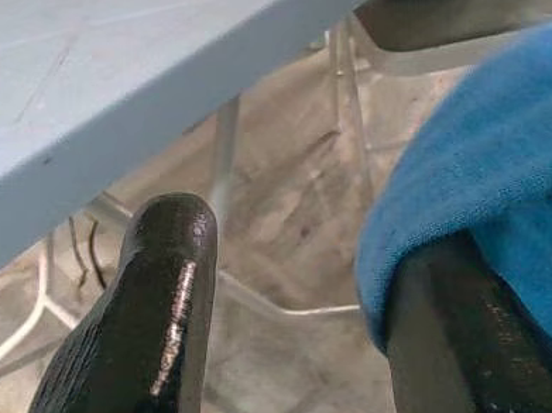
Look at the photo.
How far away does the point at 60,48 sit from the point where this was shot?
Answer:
31.5 cm.
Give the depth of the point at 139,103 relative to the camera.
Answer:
Close to 25.8 cm.
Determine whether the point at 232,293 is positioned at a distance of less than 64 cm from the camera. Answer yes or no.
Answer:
no
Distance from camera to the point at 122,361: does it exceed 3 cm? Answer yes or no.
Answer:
yes
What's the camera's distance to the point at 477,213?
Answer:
Approximately 8.4 cm.
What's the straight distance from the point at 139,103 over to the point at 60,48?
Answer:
About 9.1 cm, straight-line.
